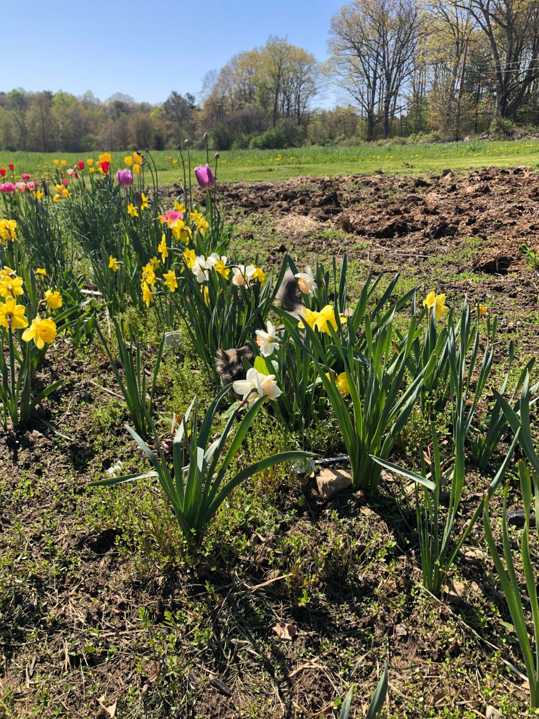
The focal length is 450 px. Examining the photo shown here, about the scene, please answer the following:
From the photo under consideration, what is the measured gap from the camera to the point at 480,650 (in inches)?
50.2

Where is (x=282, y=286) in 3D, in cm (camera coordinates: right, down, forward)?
(8, -46, 283)

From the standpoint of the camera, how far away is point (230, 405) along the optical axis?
2.35 meters

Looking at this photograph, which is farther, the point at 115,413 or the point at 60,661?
the point at 115,413

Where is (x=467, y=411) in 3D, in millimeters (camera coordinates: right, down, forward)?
(959, 251, 2164)

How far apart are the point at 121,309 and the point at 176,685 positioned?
2.83 metres

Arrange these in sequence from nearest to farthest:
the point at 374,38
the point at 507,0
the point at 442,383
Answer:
the point at 442,383 → the point at 507,0 → the point at 374,38

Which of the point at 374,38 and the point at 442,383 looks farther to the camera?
the point at 374,38

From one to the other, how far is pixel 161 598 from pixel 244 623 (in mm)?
296

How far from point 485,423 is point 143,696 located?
1.65m

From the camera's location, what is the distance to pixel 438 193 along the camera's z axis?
5.96 metres

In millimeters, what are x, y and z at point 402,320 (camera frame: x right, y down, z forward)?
(957, -280, 3229)

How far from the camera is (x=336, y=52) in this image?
3612 centimetres

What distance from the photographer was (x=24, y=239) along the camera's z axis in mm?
4398

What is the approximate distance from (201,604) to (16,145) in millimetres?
42751

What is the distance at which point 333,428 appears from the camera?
2059 millimetres

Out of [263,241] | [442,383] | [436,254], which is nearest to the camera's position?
[442,383]

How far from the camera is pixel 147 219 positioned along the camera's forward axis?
402cm

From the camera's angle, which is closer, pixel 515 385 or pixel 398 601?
pixel 398 601

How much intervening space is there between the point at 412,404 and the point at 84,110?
5337 centimetres

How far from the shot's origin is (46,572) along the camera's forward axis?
158cm

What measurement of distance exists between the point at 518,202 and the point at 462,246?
3.90 ft

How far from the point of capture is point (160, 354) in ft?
7.28
